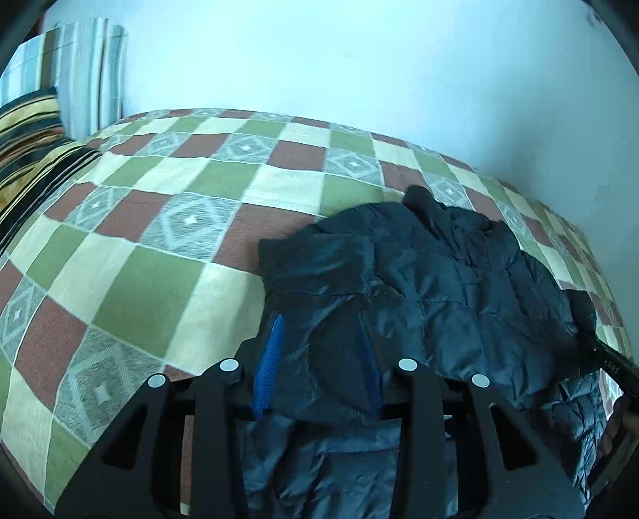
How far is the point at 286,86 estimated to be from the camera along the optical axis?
1.795ft

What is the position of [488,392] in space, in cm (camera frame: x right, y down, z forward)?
(4.9, 3.9, 5.1)

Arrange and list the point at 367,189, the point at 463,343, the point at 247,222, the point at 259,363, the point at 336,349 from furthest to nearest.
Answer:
1. the point at 367,189
2. the point at 247,222
3. the point at 463,343
4. the point at 336,349
5. the point at 259,363

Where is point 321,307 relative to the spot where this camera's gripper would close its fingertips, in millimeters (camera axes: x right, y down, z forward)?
(2, 3, 61)

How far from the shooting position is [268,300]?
20.0 centimetres

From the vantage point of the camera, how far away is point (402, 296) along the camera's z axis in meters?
0.22

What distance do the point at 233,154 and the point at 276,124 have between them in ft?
0.56

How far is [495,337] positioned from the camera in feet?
0.68

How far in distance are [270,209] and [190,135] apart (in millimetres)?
328

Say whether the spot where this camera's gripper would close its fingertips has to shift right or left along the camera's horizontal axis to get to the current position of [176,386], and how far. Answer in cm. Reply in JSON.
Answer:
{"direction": "left", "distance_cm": 4.6}

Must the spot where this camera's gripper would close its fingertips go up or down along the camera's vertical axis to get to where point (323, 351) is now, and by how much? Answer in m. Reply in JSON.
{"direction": "down", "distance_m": 0.030}

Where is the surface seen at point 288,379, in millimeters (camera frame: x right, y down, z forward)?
(-19, 78, 145)

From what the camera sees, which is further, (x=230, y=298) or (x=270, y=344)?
(x=230, y=298)

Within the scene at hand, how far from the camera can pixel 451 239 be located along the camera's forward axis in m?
0.28

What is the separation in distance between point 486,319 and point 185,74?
0.93 m

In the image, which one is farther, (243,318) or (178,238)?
(178,238)

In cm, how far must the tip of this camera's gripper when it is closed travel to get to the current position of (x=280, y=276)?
9.3

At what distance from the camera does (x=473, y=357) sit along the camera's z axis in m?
0.19

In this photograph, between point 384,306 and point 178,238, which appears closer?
point 384,306

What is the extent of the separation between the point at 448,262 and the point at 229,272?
24.1 centimetres

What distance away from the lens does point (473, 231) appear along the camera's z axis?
30.8 centimetres

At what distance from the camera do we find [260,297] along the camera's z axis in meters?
0.22

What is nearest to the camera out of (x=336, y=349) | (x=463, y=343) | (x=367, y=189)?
(x=336, y=349)

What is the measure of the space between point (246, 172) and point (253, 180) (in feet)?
0.09

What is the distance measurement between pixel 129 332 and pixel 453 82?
82.9cm

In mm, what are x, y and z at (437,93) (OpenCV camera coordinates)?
(324, -453, 503)

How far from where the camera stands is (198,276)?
8.68 inches
